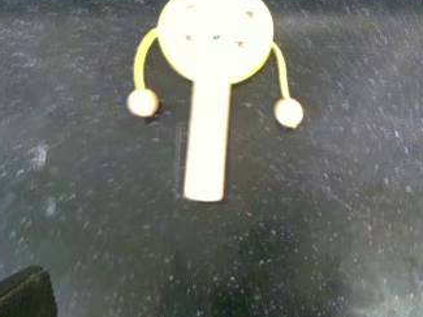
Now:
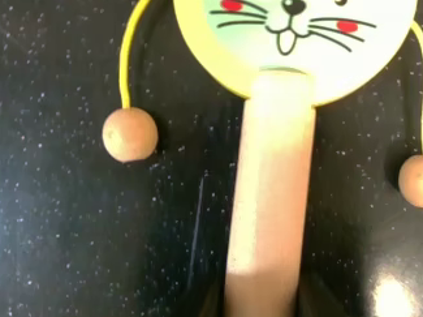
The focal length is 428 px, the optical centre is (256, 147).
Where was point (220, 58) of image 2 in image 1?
[181, 58]
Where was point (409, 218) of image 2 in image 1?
[287, 133]
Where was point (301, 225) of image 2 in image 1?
[227, 130]
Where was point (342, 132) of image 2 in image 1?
[247, 95]
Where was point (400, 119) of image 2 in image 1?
[274, 86]
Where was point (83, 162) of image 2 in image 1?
[118, 125]
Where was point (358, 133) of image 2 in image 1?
[255, 95]
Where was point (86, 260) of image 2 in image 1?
[121, 173]
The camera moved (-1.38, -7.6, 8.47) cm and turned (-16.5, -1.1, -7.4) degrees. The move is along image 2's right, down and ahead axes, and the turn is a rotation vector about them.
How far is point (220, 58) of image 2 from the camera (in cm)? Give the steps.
In image 1: (181, 58)
Lens distortion: small
Corrected for the turn = (181, 58) rotated by (16.5, 1.1, 7.4) degrees = (203, -92)
Shift in y = -92 - 58 = -150 px
Pixels from centre = -92 - 147 = -239 px
Depth = (focal length · move down - pixels from centre · move ahead) / shift = (428 · (-7.6) - (-239) · 8.47) / (-150) = (-3252.8 - (-2024.33)) / (-150) = -1228.47 / (-150) = 8.2 cm
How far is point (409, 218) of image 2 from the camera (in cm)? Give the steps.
In image 1: (287, 133)
Lens distortion: small
Corrected for the turn = (287, 133) rotated by (16.5, 1.1, 7.4) degrees = (307, 10)
Shift in y = 10 - 218 = -208 px
Pixels from centre = 10 - 147 = -137 px
Depth = (focal length · move down - pixels from centre · move ahead) / shift = (428 · (-7.6) - (-137) · 8.47) / (-208) = (-3252.8 - (-1160.39)) / (-208) = -2092.41 / (-208) = 10.1 cm
